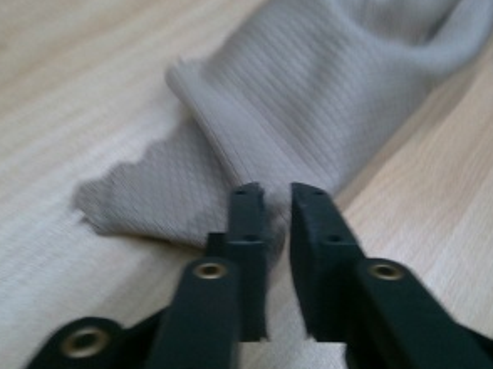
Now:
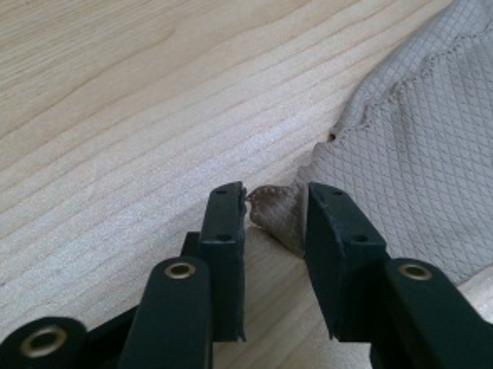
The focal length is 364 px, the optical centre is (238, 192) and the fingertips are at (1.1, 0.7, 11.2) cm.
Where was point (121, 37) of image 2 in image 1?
out of view
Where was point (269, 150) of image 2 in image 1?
[109, 156]
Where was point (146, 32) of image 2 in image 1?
out of view
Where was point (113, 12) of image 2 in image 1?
out of view
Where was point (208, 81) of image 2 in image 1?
[45, 92]
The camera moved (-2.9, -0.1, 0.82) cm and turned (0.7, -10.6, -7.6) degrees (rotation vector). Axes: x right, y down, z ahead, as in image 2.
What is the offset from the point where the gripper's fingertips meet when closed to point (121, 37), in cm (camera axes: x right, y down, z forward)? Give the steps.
Same point in image 1: out of view, so can't triangulate
Depth ≈ 14.1 cm
Right of the camera = (x - centre x) × depth / focal length = (121 - 238) × 14.1 / 364 = -4.5 cm
Down from the camera = (y - centre y) × depth / focal length = (37 - 192) × 14.1 / 364 = -6.0 cm
From the fingertips = (right, down, depth) - fingertips = (-4.5, -6.0, 14.1) - (1.1, 0.7, 11.2) = (-5.6, -6.7, 2.9) cm
Between the fingers? no
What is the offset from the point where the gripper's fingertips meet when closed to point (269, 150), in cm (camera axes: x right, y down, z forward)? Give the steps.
Same point in image 1: (109, 156)
Lens distortion: small
Corrected for the turn = (109, 156) rotated by (-0.7, 10.6, 7.6) degrees = (186, 150)
Disparity in x = 186 - 269 = -83 px
Pixels from centre = 186 - 238 = -52 px
Depth = (focal length × move right - pixels from centre × move ahead) / disparity = (364 × (-2.9) - (-52) × 0.82) / (-83) = (-1055.6 - (-42.64)) / (-83) = -1012.96 / (-83) = 12.2 cm
Right of the camera = (x - centre x) × depth / focal length = (269 - 238) × 12.2 / 364 = 1.0 cm
Down from the camera = (y - centre y) × depth / focal length = (150 - 192) × 12.2 / 364 = -1.4 cm
From the fingertips = (right, down, depth) - fingertips = (1.0, -1.4, 12.2) - (1.1, 0.7, 11.2) = (-0.1, -2.1, 1.0) cm
Between the fingers? no
